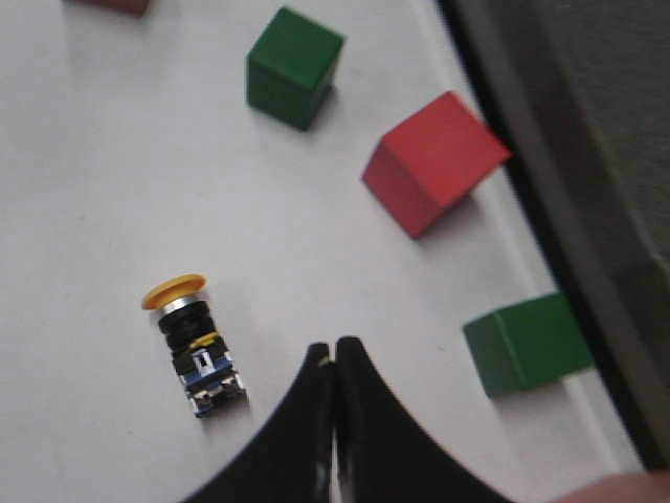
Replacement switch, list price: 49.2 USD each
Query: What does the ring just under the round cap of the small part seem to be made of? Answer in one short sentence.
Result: It seems to be made of shiny metal.
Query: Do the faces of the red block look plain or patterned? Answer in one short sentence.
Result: They look plain, with no visible pattern.
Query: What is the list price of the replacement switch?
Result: 49.2 USD each
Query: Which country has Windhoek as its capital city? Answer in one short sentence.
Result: Windhoek is the capital of Namibia.
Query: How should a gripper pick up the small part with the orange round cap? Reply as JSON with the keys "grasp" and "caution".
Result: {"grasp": "close gently around the narrow body below the cap", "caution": "avoid pressing on the cap or squeezing hard"}
Query: Which has the larger distance to the camera, the button at (x=194, y=346) or point (x=584, y=424)? Reply in plain English.
Result: Probably point (x=584, y=424).
